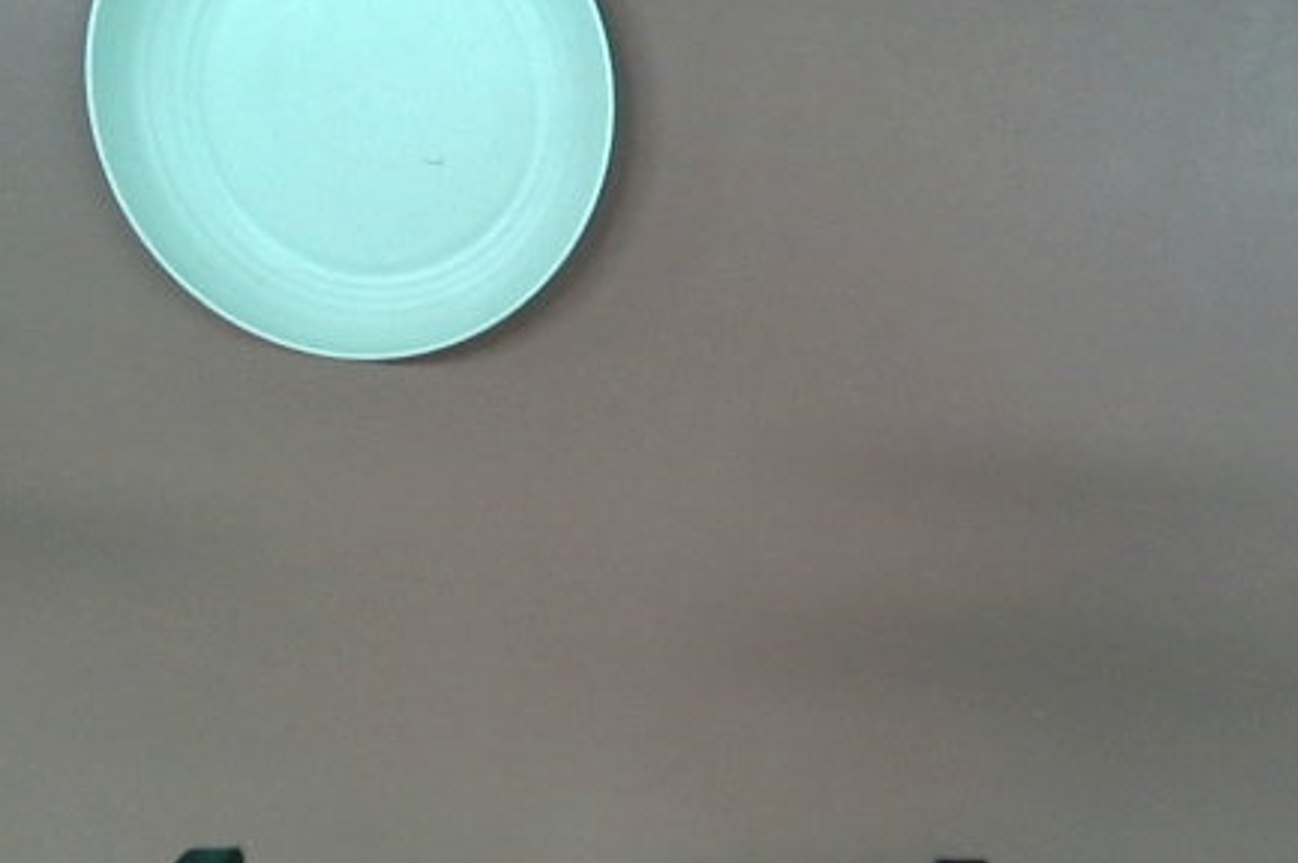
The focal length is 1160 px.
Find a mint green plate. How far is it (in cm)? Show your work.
Pixel: (352, 79)
Edges: (88, 86), (613, 86)
Size in the image = 613 − 88 = 525 px
True size ≈ 22.6 cm
Distance = focal length × true size / size in the image = 1160 × 22.6 / 525 = 49.9 cm
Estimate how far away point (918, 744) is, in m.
0.604
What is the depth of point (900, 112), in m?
0.527
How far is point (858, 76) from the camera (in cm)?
52.3
